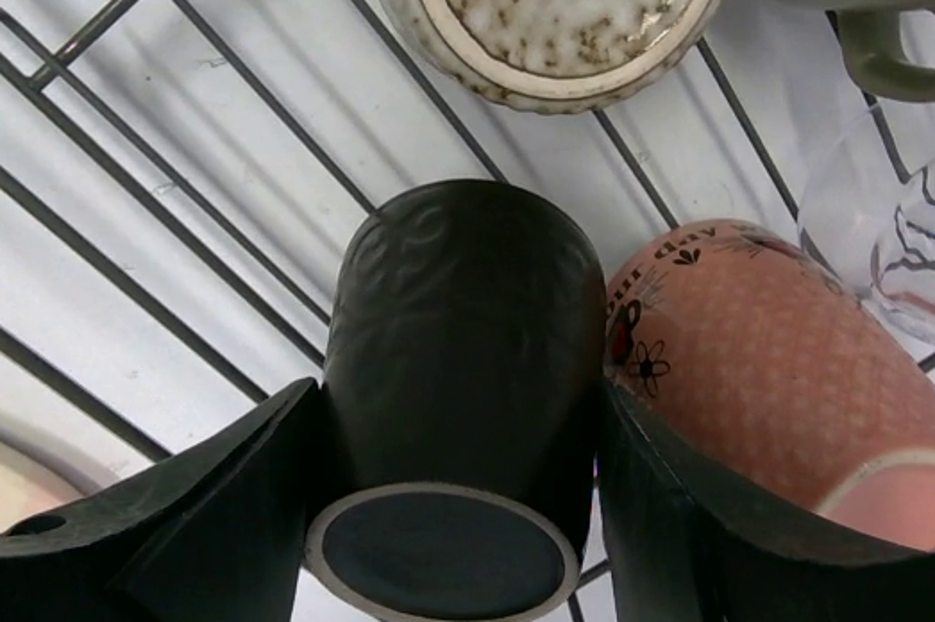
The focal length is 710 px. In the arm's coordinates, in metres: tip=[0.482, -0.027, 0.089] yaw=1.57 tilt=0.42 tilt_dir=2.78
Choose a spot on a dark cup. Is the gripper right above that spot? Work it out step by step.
Dark cup: at (465, 338)
Going straight down, the gripper lands at: (457, 396)
Offset right in the image ≈ 0.001 m
Offset up in the image ≈ 0.021 m
Image right, in the arm's axes = (cos(yaw), sin(yaw)) = (cos(1.57), sin(1.57)) = (0.001, 1.000)
Image up, in the arm's axes = (-sin(yaw), cos(yaw)) = (-1.000, 0.001)
Move = offset right × image right + offset up × image up = 0.001 × (0.001, 1.000) + 0.021 × (-1.000, 0.001) = (-0.021, 0.001) m
Target = tip + move = (0.482, -0.027) + (-0.021, 0.001) = (0.461, -0.026) m
Distance to move = √((-0.021)² + 0.001²) = 0.021 m
Lined up (within 0.02 m)? 0.021 ≥ 0.02, so no
